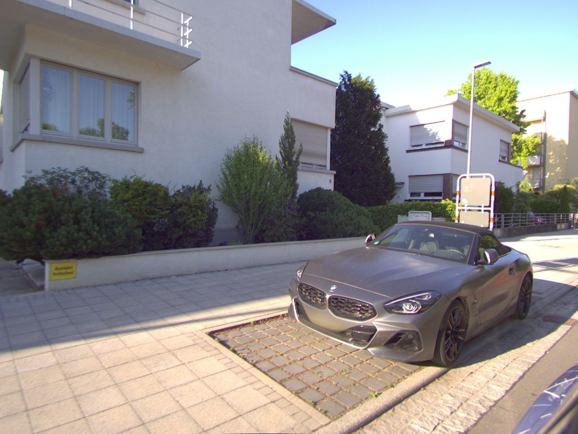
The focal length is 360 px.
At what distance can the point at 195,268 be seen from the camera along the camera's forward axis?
6.71 m

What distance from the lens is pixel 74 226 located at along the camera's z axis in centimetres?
510

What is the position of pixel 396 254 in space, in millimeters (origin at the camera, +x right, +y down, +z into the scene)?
(1270, 424, 4361)

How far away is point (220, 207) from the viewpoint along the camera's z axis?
10506 millimetres

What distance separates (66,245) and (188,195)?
2933 millimetres

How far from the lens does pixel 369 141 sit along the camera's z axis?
1861 centimetres

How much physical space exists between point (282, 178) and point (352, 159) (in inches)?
346

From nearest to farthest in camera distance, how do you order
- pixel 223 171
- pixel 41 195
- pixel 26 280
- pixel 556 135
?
pixel 41 195, pixel 26 280, pixel 223 171, pixel 556 135

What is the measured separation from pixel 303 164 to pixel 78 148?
751 cm

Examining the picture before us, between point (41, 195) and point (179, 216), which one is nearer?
point (41, 195)

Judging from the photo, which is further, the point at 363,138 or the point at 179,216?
the point at 363,138

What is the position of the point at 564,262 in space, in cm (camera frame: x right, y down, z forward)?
(775, 123, 1063)

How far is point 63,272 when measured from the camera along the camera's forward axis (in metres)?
5.19

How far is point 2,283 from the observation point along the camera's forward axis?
541 cm

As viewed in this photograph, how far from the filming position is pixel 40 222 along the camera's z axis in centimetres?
497

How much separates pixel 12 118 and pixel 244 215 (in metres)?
6.44

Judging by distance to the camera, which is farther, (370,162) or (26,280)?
(370,162)

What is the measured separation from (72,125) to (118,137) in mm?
1042

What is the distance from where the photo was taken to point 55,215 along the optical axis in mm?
5259

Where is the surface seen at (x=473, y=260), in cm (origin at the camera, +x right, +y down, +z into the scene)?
(216, 49, 435)

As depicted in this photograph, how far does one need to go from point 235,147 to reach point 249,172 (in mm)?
1371

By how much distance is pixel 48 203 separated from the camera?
526 cm

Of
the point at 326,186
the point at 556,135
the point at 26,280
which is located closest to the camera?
the point at 26,280
